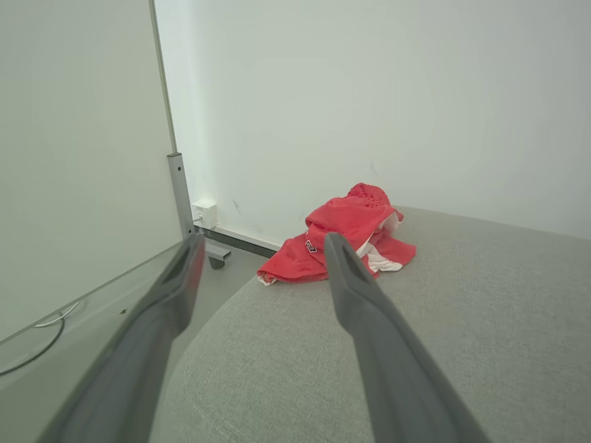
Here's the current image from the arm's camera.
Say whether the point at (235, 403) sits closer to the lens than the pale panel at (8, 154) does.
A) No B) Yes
B
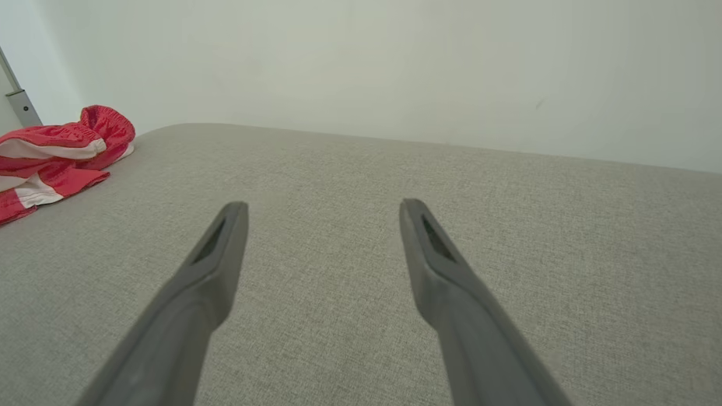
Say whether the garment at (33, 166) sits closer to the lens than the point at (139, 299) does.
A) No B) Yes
A
